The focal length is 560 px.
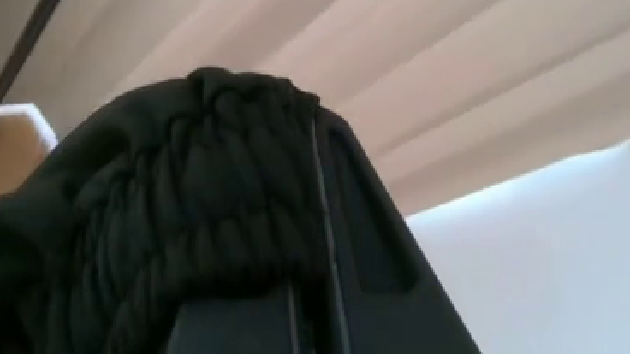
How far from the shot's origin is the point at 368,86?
1046 millimetres

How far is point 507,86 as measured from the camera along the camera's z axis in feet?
3.316

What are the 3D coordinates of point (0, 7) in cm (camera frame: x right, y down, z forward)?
(-60.9, -32.8, 99.5)

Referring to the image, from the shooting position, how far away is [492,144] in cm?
116.3

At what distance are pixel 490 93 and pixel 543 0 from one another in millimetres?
213

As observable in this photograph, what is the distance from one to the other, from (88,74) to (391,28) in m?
0.648

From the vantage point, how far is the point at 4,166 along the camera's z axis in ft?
4.031

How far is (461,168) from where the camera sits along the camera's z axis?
124.3 centimetres

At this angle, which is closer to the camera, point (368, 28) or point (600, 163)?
point (368, 28)

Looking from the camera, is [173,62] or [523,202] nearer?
[173,62]

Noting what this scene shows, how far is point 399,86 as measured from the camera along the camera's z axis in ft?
3.404

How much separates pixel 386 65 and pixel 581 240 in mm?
501

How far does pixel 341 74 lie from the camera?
102.4cm

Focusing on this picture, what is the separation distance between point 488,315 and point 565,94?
1.534 feet

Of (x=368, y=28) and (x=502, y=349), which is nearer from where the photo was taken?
(x=368, y=28)

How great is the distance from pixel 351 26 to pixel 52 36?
60.1 cm

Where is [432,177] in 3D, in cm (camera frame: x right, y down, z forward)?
(25.9, -0.1, 129.4)

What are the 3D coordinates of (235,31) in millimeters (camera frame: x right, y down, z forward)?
(-144, -262, 979)

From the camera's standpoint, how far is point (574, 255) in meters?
1.114

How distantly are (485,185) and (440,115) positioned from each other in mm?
257

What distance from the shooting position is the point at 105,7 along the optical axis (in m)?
1.006
